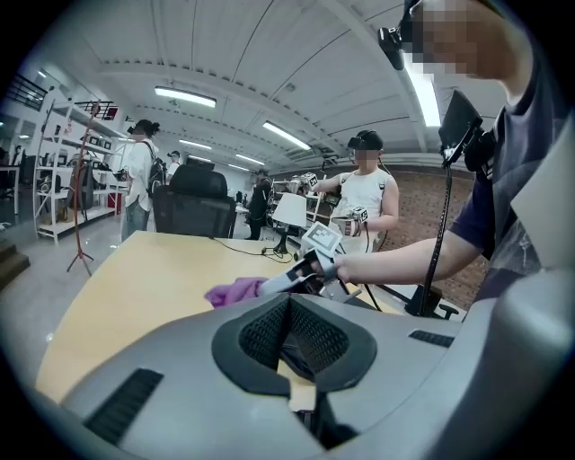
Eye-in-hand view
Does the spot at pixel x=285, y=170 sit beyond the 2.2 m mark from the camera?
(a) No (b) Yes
b
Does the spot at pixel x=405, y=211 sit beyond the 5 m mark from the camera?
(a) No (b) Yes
a
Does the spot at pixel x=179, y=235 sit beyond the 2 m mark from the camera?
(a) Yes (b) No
b
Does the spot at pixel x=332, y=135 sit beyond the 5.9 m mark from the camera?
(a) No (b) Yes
a
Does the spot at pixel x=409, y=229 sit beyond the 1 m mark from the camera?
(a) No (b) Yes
b
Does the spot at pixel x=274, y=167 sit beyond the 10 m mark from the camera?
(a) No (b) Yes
a
